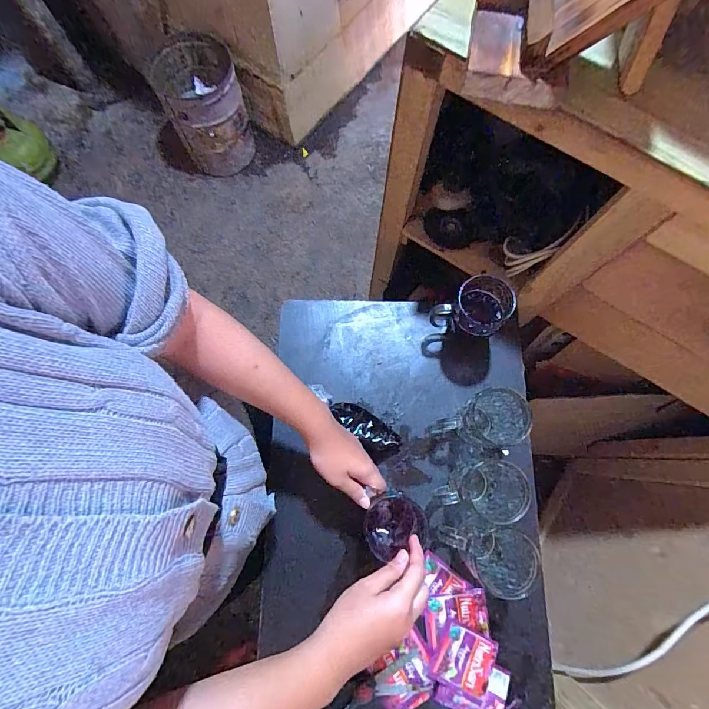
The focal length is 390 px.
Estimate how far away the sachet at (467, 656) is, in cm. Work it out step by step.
Endpoints: (430, 659), (487, 682)
Actual size ~ 8.1 cm
Size in the image = sqrt((487 - 430)**2 + (682 - 659)**2) = 61 px
Depth = focal length * actual size / size in the image = 390 * 8.1 / 61 = 51.8 cm
